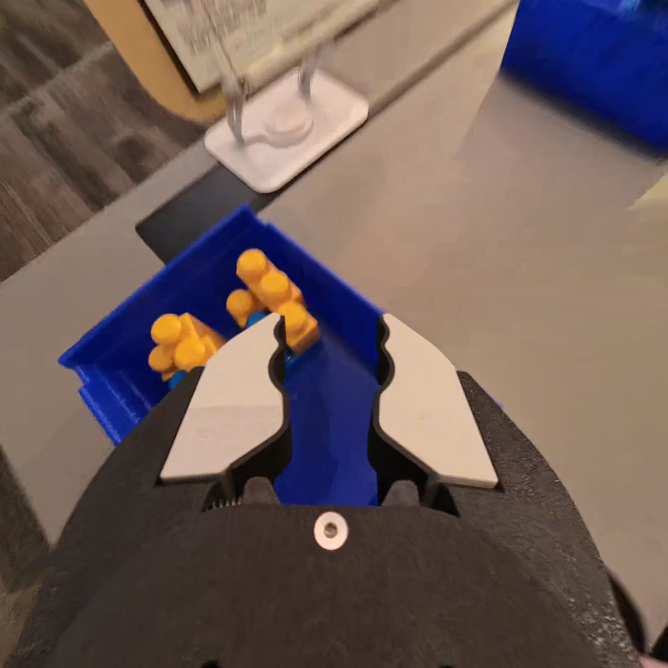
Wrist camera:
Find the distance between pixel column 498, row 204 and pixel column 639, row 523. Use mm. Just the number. 362
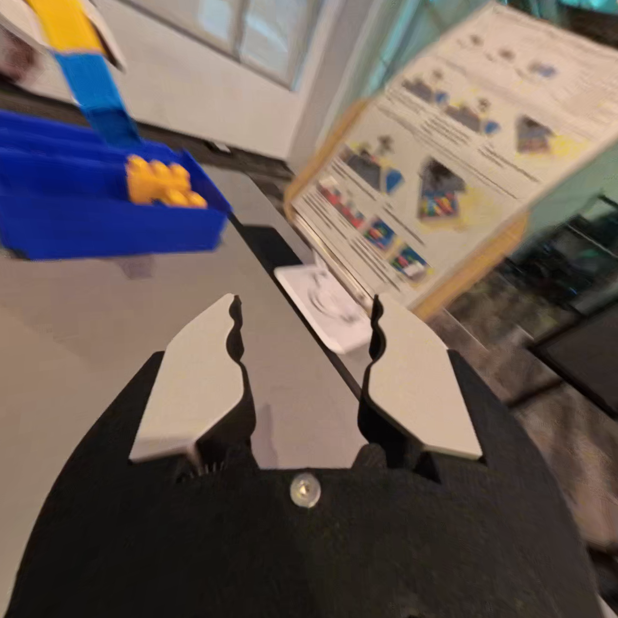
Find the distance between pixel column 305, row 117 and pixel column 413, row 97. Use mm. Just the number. 3375
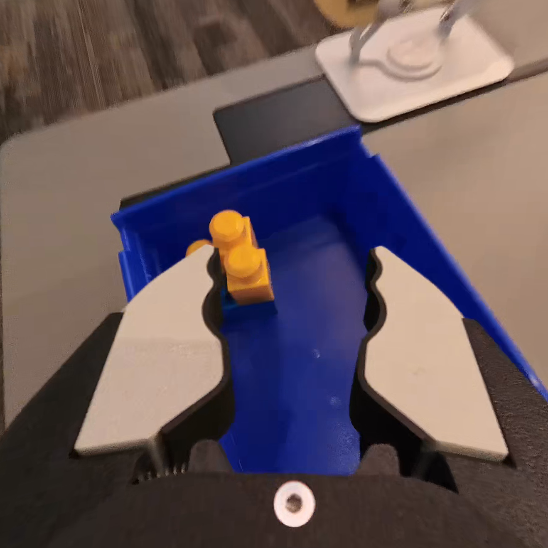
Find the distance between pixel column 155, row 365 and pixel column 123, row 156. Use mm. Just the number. 417
